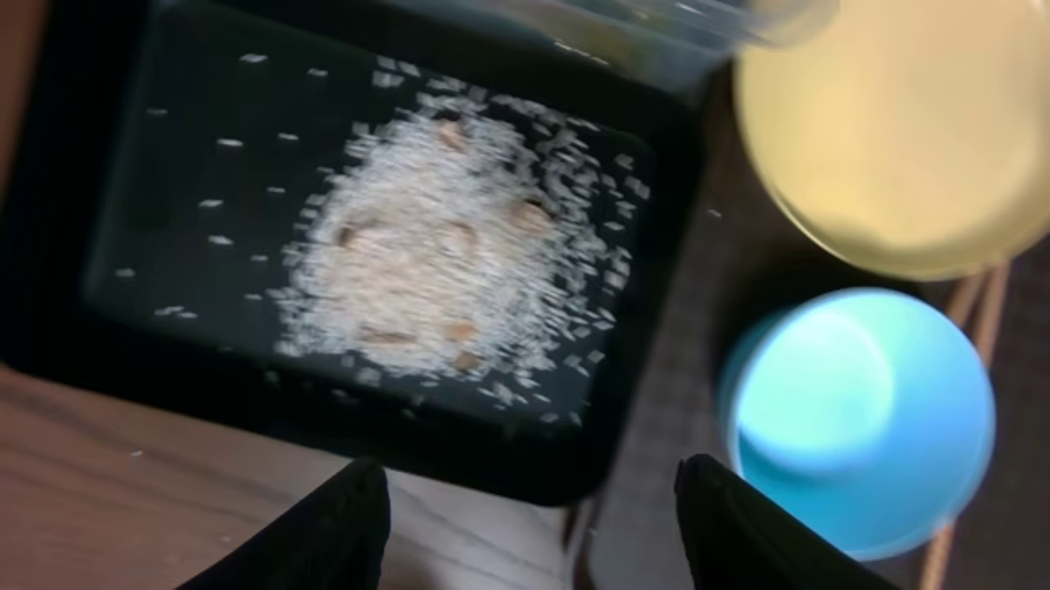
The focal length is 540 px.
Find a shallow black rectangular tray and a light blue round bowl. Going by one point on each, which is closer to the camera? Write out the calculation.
Shallow black rectangular tray: at (115, 177), depth ≈ 24.7 cm
Light blue round bowl: at (858, 407), depth ≈ 27.9 cm
Comparison: 24.7 < 27.9
Closer: shallow black rectangular tray
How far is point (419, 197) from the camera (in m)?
0.255
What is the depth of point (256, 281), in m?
0.254
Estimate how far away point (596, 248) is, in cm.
26.4
